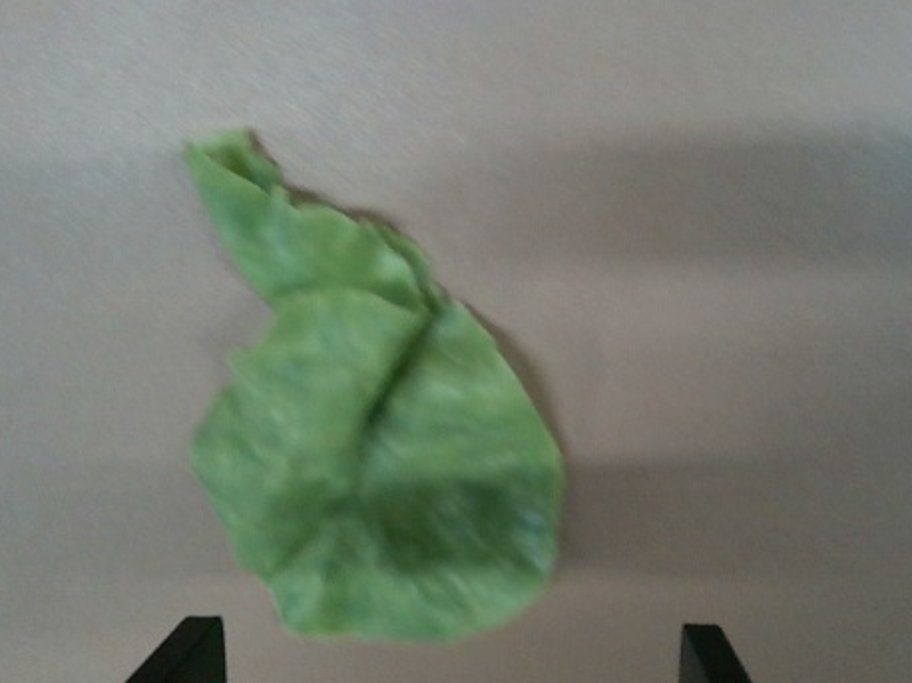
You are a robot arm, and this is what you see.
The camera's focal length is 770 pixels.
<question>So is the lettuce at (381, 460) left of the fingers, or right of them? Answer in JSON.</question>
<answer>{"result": "left"}</answer>
